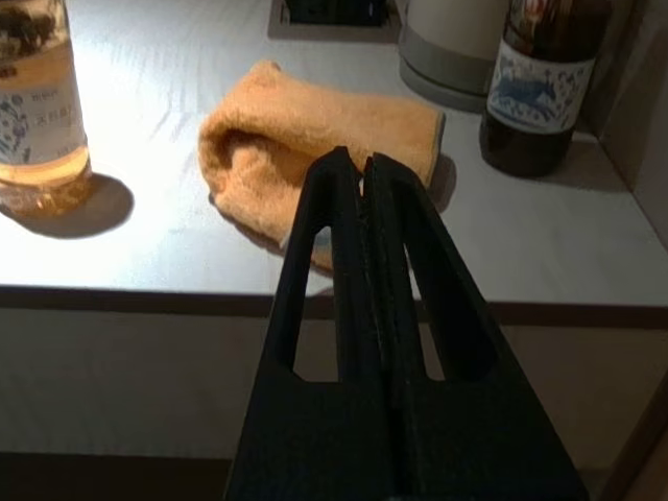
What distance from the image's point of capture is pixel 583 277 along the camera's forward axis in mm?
415

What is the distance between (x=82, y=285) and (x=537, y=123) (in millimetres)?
306

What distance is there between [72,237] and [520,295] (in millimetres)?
271

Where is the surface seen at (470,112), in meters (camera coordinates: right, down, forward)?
(0.110, -0.114, 0.549)

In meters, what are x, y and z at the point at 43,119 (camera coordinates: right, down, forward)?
(-0.170, -0.076, 0.381)

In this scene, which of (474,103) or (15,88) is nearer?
(15,88)

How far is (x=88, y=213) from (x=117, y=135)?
0.093m

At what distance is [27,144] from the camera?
1.269ft

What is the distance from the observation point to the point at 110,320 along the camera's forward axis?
1.284 ft

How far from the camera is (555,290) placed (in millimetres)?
405

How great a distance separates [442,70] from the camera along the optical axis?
540 mm

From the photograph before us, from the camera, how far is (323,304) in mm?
392

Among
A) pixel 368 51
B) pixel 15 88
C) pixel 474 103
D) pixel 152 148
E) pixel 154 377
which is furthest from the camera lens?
pixel 368 51

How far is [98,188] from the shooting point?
445mm

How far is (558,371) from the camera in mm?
434

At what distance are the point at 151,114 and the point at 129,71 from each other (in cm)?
7.7

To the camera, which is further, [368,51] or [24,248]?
[368,51]

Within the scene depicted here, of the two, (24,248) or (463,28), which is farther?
(463,28)

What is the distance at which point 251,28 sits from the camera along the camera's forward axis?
0.657 m

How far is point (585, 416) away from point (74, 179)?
372 mm

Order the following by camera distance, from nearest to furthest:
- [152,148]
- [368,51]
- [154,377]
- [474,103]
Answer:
[154,377], [152,148], [474,103], [368,51]

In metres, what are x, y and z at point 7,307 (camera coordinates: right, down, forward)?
(-0.188, 0.033, 0.383)
